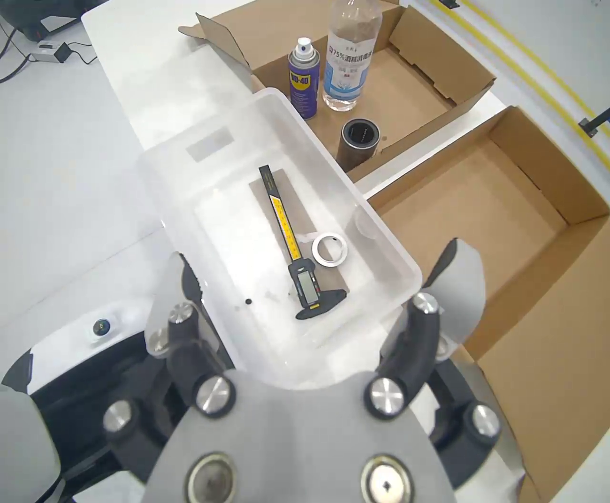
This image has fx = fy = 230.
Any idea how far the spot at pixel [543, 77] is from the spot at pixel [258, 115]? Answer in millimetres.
2441 millimetres

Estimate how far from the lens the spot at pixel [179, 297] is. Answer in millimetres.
91 millimetres

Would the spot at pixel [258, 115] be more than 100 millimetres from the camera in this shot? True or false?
true

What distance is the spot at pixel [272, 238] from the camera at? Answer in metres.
0.332 metres

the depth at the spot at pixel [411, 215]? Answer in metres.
0.342 metres

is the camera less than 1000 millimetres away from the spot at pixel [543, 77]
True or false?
false

